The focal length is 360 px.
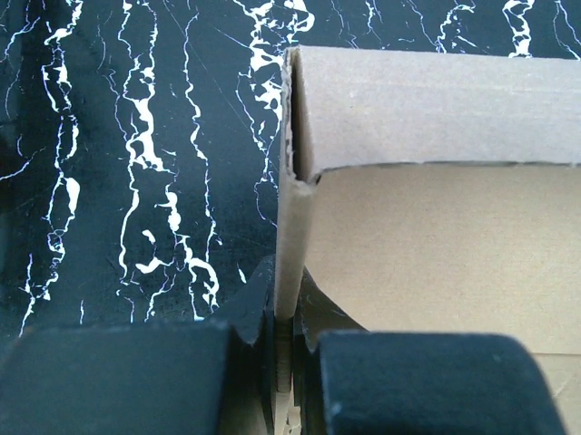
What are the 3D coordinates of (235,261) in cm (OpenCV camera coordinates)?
(-3.7, 2.7, 23.6)

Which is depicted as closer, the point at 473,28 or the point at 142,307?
the point at 142,307

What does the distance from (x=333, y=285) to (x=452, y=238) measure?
0.059 m

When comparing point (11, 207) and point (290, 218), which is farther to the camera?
point (11, 207)

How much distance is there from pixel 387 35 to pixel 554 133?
26.2cm

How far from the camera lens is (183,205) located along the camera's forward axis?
0.245 meters

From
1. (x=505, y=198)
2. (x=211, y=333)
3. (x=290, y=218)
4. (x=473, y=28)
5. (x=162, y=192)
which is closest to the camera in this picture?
(x=211, y=333)

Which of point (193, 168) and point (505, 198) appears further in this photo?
point (193, 168)

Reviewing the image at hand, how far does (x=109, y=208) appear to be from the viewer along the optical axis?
0.243 metres

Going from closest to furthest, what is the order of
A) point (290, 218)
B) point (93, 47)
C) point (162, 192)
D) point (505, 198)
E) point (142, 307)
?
1. point (290, 218)
2. point (505, 198)
3. point (142, 307)
4. point (162, 192)
5. point (93, 47)

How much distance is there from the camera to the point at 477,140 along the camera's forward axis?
0.069 meters

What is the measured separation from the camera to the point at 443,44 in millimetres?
294

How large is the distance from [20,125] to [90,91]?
5.5 centimetres

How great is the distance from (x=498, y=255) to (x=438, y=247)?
0.032m

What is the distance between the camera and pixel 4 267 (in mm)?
229

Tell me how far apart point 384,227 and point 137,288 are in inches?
6.51

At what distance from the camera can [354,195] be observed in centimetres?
13.6

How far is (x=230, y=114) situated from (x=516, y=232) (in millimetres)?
202

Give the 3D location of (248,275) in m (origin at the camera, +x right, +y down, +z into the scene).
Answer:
(-0.029, 0.036, 0.234)

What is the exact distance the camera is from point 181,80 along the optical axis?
0.896ft

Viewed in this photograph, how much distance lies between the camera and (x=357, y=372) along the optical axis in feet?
0.107

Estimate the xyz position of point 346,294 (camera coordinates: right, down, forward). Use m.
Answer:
(0.027, 0.037, 0.178)

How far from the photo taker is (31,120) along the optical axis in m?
0.258
